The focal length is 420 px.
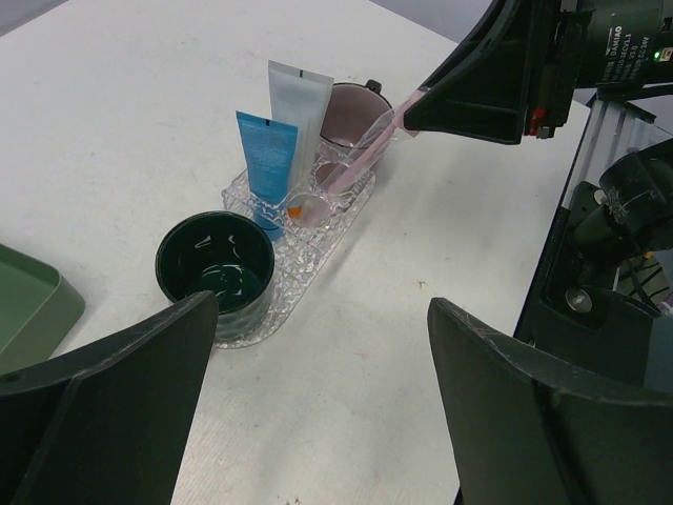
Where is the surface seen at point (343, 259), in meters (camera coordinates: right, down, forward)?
(0.009, 0.002, 0.431)

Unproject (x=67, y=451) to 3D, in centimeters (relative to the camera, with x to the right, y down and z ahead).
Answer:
(-4.6, 3.3, 7.0)

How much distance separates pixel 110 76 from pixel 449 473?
0.571 m

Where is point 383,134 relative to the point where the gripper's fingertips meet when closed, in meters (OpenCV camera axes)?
(0.042, -0.110, 0.162)

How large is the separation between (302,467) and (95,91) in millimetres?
475

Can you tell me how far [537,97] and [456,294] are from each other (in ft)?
0.759

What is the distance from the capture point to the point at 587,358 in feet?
1.381

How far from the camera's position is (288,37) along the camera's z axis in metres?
0.585

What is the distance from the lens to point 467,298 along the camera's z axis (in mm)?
432

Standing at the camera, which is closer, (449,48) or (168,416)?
(168,416)

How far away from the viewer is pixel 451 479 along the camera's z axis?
34.9 centimetres

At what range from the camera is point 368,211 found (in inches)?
18.26

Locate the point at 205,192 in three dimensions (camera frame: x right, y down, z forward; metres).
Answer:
(-0.138, -0.070, 0.444)

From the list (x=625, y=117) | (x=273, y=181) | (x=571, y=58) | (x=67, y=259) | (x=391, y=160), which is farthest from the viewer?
(x=625, y=117)

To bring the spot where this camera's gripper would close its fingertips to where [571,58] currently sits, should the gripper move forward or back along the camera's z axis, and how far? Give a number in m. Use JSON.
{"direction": "forward", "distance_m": 0.068}

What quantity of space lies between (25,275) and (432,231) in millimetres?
403

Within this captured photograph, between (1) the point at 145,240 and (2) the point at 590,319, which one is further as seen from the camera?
(2) the point at 590,319

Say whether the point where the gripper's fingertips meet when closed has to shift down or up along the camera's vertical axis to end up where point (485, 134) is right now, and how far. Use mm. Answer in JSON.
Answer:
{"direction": "up", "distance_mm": 100}

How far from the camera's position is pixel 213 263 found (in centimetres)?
38.3

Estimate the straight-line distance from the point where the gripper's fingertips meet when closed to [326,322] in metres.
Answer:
0.251

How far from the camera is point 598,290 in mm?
441

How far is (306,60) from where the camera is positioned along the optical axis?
0.568 meters

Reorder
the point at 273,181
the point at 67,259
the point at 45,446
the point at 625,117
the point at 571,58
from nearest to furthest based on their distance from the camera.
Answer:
1. the point at 45,446
2. the point at 571,58
3. the point at 273,181
4. the point at 67,259
5. the point at 625,117

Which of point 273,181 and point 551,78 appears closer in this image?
point 551,78

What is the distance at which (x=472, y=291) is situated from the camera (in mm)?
437

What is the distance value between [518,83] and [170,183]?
1.143 ft

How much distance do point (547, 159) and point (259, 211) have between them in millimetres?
414
